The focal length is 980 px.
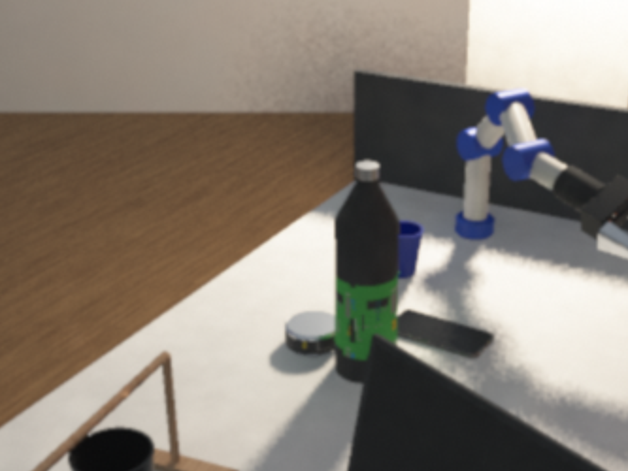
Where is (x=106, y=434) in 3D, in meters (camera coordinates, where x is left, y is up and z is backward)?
(0.215, -0.208, -1.034)

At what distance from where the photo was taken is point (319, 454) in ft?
4.05

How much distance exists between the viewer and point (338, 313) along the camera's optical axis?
1.36 meters

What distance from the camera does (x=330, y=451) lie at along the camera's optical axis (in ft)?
4.07

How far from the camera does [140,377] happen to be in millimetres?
1098

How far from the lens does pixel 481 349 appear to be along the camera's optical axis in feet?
4.73

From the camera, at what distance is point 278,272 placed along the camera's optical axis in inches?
66.85

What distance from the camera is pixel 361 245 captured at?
4.230ft

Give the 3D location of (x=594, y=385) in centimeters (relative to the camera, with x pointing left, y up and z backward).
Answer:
(-39.6, -21.3, -136.3)

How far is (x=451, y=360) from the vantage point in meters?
1.43
